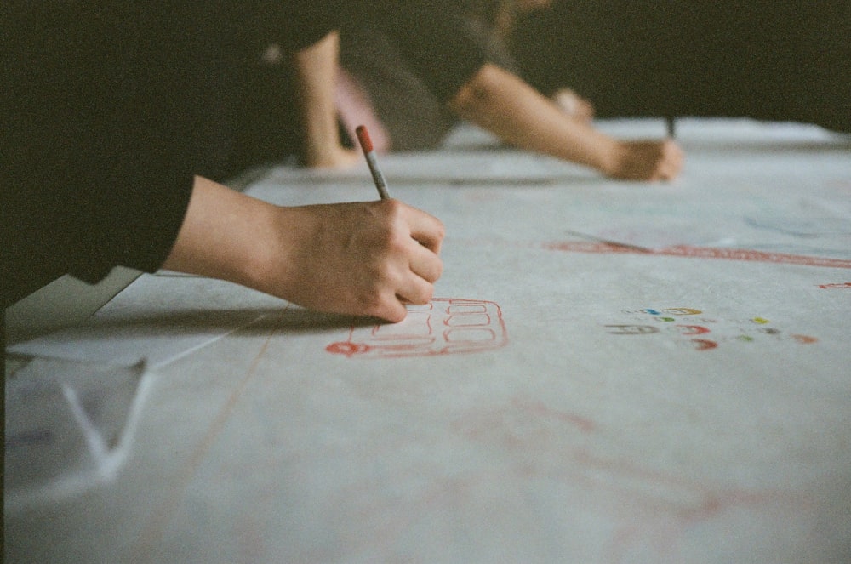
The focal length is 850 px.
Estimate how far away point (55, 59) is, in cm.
46.5
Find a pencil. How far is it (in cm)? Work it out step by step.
Pixel: (372, 161)
Endpoints: (359, 125), (385, 199)
Apparent size = √((385 - 359)² + (199 - 125)²) = 78 px
True size ≈ 5.0 cm
Distance from the camera = focal length · true size / apparent size = 850 · 5.0 / 78 = 54.5 cm
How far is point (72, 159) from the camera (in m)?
0.435
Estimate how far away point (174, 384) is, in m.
0.429
